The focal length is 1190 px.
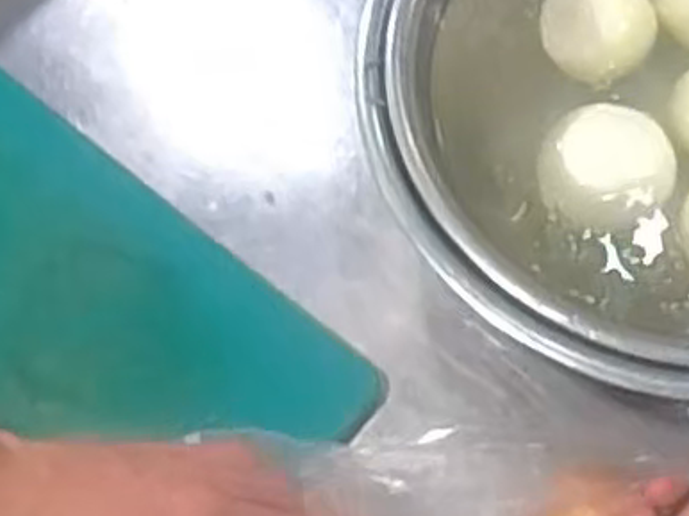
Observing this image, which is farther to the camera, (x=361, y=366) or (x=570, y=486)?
(x=361, y=366)

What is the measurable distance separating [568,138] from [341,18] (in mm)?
196

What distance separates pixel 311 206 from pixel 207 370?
12.0 cm

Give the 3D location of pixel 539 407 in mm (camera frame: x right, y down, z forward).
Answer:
(109, 84, 660)

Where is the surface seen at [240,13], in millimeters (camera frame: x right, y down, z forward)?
(-68, -161, 788)

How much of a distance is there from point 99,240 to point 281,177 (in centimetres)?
11.2

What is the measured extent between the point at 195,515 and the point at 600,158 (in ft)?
1.009

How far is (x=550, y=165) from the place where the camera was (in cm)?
64.6

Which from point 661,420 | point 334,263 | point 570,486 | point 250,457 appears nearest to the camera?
point 250,457

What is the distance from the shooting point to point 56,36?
785 millimetres

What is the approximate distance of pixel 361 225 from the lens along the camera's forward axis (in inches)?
28.19

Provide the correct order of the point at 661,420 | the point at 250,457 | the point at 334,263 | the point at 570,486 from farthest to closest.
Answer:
the point at 334,263
the point at 661,420
the point at 570,486
the point at 250,457

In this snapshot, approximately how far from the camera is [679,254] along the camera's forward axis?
615 mm

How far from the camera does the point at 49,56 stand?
0.778 meters

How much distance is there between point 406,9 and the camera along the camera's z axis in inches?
25.73

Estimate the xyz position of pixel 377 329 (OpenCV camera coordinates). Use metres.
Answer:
(0.020, 0.042, 0.701)

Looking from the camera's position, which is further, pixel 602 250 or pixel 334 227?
pixel 334 227

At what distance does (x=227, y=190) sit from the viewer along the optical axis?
0.733 m

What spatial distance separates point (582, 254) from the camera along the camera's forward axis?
0.622m

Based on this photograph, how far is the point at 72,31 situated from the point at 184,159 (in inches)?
4.84

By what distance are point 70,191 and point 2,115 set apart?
0.076 m

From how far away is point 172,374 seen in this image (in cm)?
67.3

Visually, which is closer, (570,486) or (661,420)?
(570,486)
